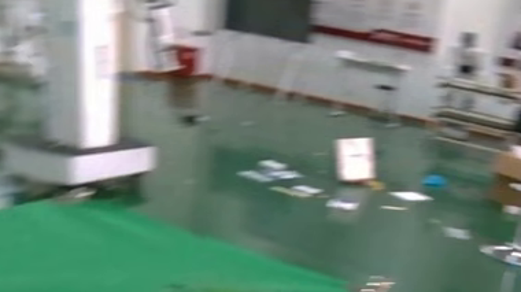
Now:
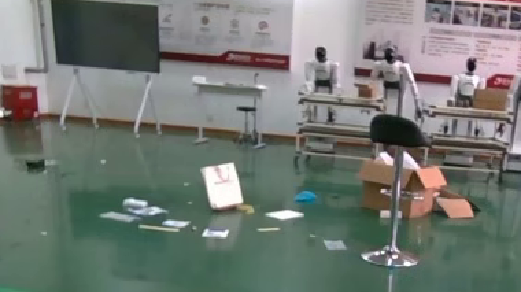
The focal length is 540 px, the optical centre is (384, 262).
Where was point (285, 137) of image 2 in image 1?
[418, 120]
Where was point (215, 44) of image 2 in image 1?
[365, 21]
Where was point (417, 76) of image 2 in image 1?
out of view
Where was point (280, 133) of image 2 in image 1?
[413, 115]
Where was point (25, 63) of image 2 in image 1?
[194, 26]
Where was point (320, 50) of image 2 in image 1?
[467, 35]
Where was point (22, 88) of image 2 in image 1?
[188, 48]
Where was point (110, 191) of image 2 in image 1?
[249, 151]
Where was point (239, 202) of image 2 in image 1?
[370, 177]
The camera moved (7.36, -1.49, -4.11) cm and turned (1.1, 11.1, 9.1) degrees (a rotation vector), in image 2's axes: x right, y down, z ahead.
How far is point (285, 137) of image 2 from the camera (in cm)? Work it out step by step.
In image 1: (418, 120)
Lens distortion: small
Corrected for the turn = (418, 120) rotated by (-1.1, -11.1, -9.1) degrees = (291, 134)
Parallax in x = 291 - 285 = 6 px, too small to triangulate
Depth ~ 522.7 cm
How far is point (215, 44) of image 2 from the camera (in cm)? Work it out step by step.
In image 1: (365, 21)
Lens distortion: small
Corrected for the turn = (365, 21) rotated by (-1.1, -11.1, -9.1) degrees = (221, 40)
Parallax in x = 221 - 215 = 6 px, too small to triangulate
Depth ~ 495.0 cm
